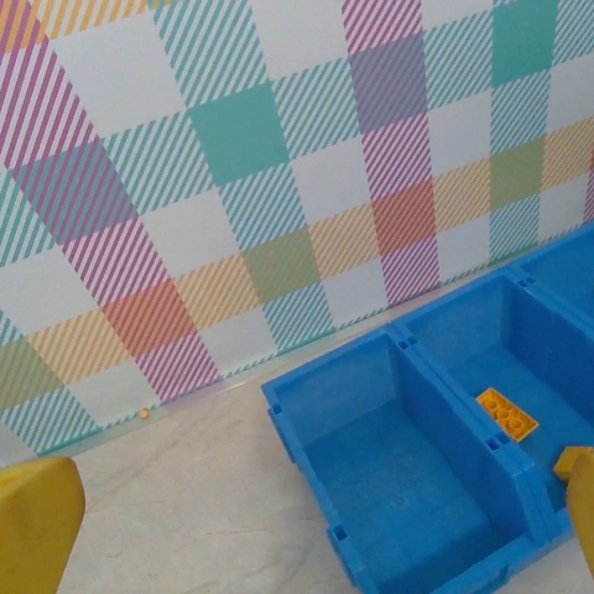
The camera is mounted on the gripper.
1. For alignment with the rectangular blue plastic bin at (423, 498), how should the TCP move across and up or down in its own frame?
10.4 cm to the right and 31.8 cm down.
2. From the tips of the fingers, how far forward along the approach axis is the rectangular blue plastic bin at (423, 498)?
Approx. 27.9 cm.
